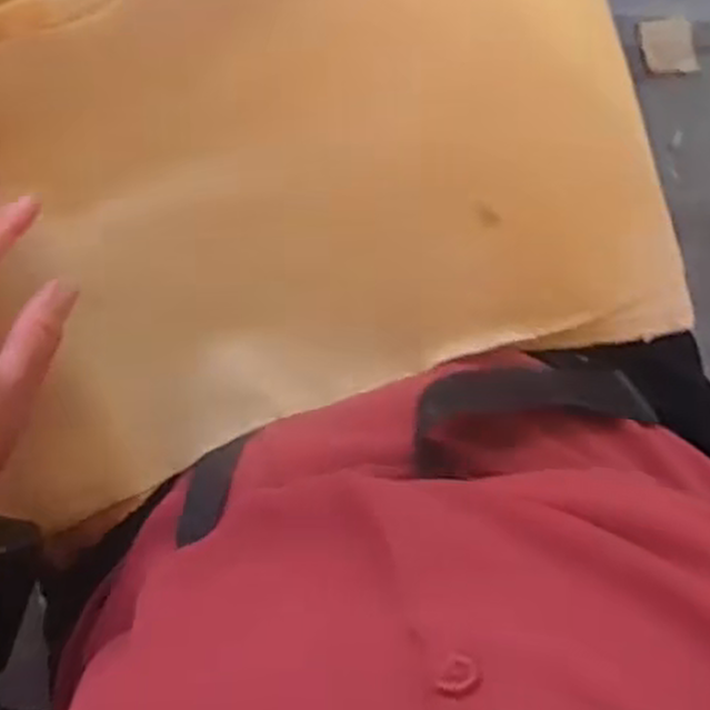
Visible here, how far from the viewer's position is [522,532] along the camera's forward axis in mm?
312

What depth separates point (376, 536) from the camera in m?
0.323

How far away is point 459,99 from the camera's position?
1.481ft

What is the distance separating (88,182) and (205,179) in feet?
0.212

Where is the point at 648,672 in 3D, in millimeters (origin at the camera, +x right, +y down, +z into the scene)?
(79, 86, 257)

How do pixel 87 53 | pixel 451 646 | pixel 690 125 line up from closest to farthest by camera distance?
pixel 451 646 < pixel 87 53 < pixel 690 125

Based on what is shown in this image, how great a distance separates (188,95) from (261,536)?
0.787 ft

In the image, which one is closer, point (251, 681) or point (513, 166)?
point (251, 681)

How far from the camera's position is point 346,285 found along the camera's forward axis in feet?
1.563

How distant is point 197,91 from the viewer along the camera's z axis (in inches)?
17.88

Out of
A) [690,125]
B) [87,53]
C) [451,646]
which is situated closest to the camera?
[451,646]

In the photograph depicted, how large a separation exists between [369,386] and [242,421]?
0.072 m

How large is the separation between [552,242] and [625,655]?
243mm

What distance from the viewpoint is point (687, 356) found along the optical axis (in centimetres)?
51.3

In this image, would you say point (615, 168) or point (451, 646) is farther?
point (615, 168)

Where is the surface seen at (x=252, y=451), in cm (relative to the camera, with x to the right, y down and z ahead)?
(-5.4, 4.9, 45.3)

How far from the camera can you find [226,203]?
472mm

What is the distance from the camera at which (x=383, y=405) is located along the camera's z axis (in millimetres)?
460

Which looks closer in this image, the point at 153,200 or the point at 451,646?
the point at 451,646

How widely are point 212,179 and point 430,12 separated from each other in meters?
0.144

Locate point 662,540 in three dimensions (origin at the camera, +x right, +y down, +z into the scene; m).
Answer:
(0.101, 0.061, 0.310)

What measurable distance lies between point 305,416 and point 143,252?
127mm

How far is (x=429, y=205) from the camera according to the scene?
46.7 centimetres
